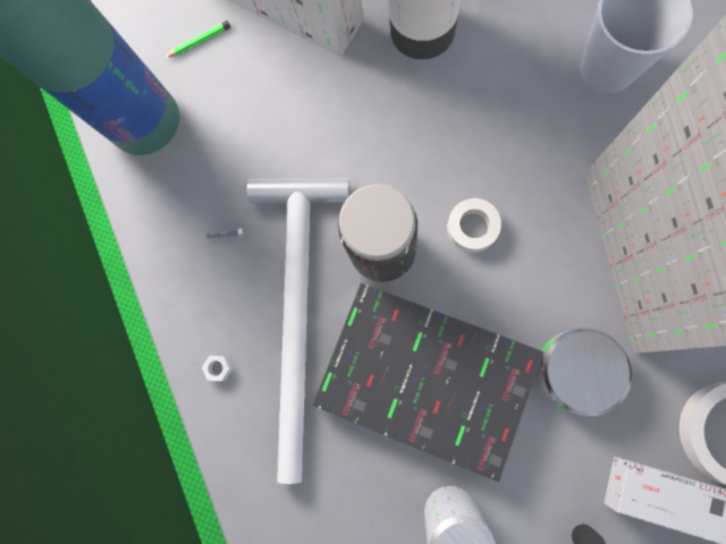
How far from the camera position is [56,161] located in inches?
58.74

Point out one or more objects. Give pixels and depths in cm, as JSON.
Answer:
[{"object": "hammer", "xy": [295, 303], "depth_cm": 60.9}, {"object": "can", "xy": [584, 372], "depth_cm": 56.6}, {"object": "cup", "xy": [635, 32], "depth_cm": 62.4}, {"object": "pencil", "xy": [200, 39], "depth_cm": 68.8}]

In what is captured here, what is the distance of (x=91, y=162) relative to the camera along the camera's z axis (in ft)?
2.235

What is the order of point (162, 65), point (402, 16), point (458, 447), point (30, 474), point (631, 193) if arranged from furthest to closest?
point (30, 474), point (162, 65), point (402, 16), point (458, 447), point (631, 193)

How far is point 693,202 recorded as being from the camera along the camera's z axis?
430mm

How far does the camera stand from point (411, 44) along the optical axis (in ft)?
2.118

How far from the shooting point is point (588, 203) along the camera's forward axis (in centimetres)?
62.9

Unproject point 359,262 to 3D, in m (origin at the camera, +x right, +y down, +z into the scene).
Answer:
(-0.004, -0.009, 0.540)

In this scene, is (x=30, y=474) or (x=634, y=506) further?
(x=30, y=474)

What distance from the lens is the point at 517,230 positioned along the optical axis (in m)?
0.630

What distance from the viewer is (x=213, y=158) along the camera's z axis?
670 mm

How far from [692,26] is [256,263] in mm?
554

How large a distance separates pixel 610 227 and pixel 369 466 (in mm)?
347

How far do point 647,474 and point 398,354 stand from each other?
25.5 cm

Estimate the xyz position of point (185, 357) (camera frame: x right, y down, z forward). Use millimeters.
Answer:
(-193, 93, 634)

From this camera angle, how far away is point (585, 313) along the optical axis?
2.000 ft

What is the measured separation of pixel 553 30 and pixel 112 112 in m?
0.487

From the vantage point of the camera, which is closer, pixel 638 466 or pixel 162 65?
pixel 638 466
